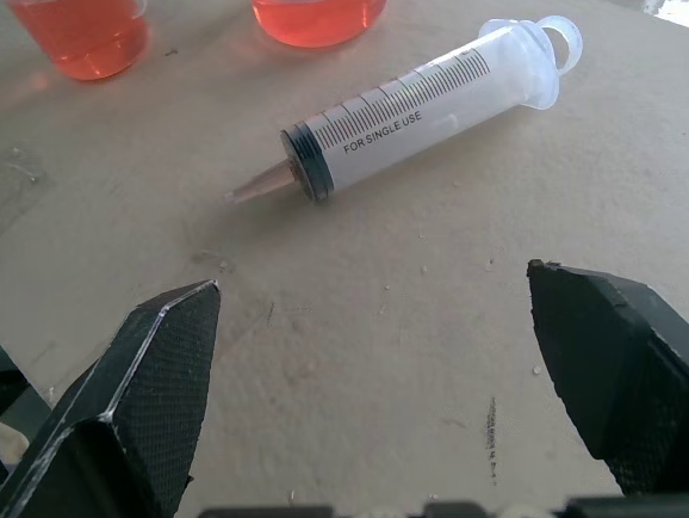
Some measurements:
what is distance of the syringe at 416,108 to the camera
20.8 centimetres.
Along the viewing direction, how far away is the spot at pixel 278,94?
25.2 centimetres.
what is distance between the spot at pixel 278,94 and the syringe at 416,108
8.3 centimetres.
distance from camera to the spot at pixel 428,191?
21.3 centimetres.
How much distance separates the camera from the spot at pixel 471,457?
16.3 centimetres.
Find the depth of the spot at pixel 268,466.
16.7 centimetres.
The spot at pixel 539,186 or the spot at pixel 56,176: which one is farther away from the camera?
The spot at pixel 56,176.
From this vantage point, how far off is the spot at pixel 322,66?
26.0 centimetres.
